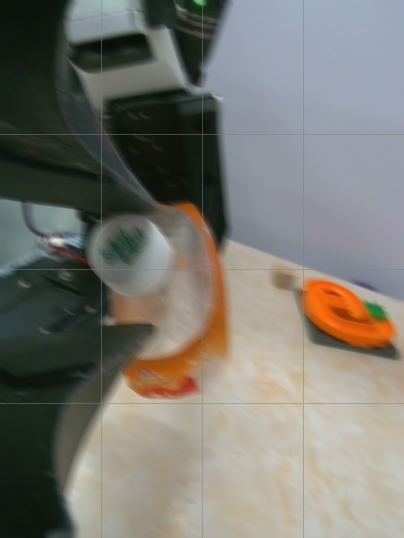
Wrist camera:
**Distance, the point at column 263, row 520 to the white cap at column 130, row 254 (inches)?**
10.3in.

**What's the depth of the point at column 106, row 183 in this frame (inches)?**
3.7in.

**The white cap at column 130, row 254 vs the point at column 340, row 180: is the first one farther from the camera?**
No.

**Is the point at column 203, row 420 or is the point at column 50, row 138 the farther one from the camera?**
The point at column 203, row 420.

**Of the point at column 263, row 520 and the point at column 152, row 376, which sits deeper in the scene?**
The point at column 263, row 520.

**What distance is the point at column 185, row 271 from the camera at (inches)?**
7.2in.

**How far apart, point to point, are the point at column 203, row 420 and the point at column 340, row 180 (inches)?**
20.8in.

